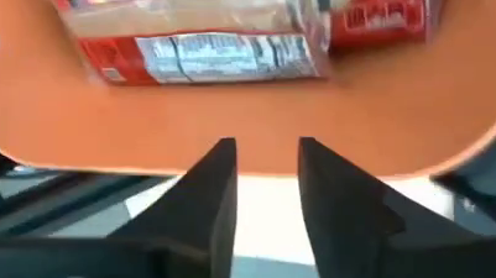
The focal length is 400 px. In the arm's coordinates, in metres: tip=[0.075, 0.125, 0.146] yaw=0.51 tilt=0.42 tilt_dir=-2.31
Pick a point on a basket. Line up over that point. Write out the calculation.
Basket: pixel (416, 104)
Going straight down, the gripper lands at: (343, 22)
Error right in the picture: about 0.040 m
Error up in the picture: about -0.021 m
Picture right, in the arm's axes = (cos(yaw), sin(yaw)) = (cos(0.51), sin(0.51)) = (0.873, 0.488)
Picture up, in the arm's axes = (-sin(yaw), cos(yaw)) = (-0.488, 0.873)
Move = error right * picture right + error up * picture up = 0.040 * (0.873, 0.488) + (-0.021) * (-0.488, 0.873) = (0.045, 0.001) m
Goal = tip + move = (0.075, 0.125) + (0.045, 0.001) = (0.120, 0.126) m
Distance to move = sqrt(0.045^2 + 0.001^2) = 0.045 m
Lined up to begin with (within 0.02 m)? 0.045 >= 0.02, so no
